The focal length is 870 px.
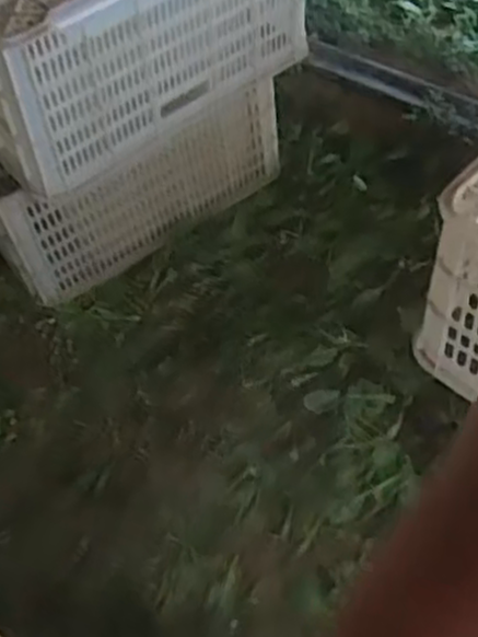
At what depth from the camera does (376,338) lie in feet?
5.236

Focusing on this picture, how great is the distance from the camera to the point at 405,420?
147.8cm

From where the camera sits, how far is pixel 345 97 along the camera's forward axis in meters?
1.857

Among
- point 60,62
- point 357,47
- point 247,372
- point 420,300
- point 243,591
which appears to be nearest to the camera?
point 60,62

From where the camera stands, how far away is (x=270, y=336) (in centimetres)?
157.3

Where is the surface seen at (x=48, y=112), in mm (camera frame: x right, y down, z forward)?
(-280, -302, 1263)

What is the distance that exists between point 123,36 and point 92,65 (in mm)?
64

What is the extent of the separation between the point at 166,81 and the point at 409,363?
0.647 m

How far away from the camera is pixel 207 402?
1445 mm

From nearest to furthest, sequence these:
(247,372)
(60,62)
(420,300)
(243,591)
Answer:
(60,62) < (243,591) < (247,372) < (420,300)

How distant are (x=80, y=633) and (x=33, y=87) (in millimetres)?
766

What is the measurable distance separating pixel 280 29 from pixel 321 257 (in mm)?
449

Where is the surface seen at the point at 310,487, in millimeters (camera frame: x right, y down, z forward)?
(115, 270, 1425)

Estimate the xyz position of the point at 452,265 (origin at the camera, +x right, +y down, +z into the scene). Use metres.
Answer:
(0.259, -0.064, 1.047)

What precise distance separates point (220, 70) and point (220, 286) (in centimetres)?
39.9

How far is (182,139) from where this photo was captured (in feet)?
5.184

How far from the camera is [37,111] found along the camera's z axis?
1.255 metres

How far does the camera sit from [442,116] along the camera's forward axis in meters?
1.794

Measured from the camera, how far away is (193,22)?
1359 mm

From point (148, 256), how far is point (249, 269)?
198mm

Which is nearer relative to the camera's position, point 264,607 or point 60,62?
point 60,62

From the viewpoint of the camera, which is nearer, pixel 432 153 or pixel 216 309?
pixel 216 309

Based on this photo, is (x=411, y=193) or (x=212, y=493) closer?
(x=212, y=493)
